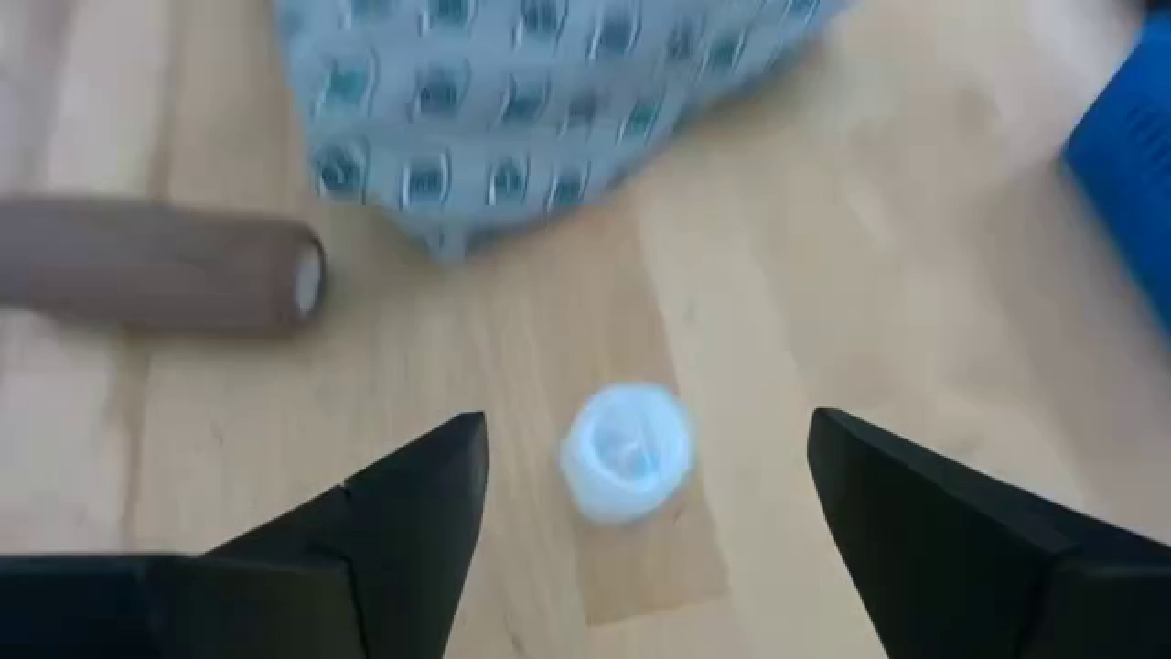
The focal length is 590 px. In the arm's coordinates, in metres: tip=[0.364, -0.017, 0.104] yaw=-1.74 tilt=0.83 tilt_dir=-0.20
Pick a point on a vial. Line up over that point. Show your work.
Vial: at (626, 451)
Where the gripper would land: (606, 523)
Error right in the picture: about 0.007 m
Error up in the picture: about 0.023 m
Picture right, in the arm's axes = (cos(yaw), sin(yaw)) = (cos(-1.74), sin(-1.74)) = (-0.168, -0.986)
Picture up, in the arm's axes = (-sin(yaw), cos(yaw)) = (0.986, -0.168)
Move = error right * picture right + error up * picture up = 0.007 * (-0.168, -0.986) + 0.023 * (0.986, -0.168) = (0.022, -0.011) m
New position = tip + move = (0.364, -0.017) + (0.022, -0.011) = (0.386, -0.028) m
Distance to move = sqrt(0.022^2 + (-0.011)^2) = 0.025 m
Lined up before moving (within 0.02 m)? 0.025 >= 0.02, so no
